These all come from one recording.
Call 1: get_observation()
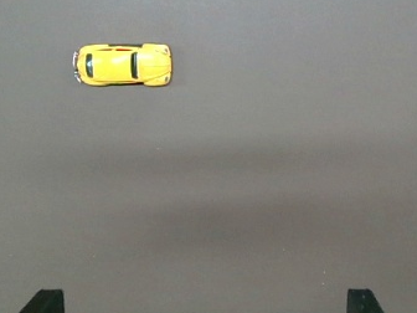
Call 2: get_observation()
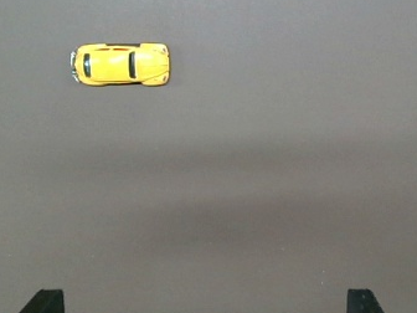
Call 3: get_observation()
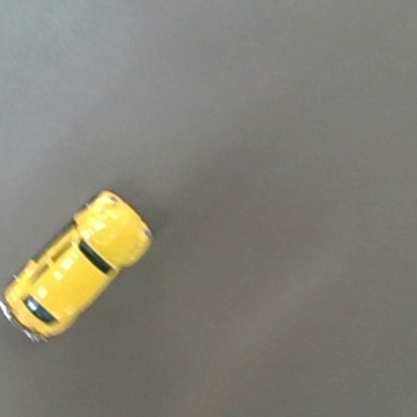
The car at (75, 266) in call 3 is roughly 5cm across.
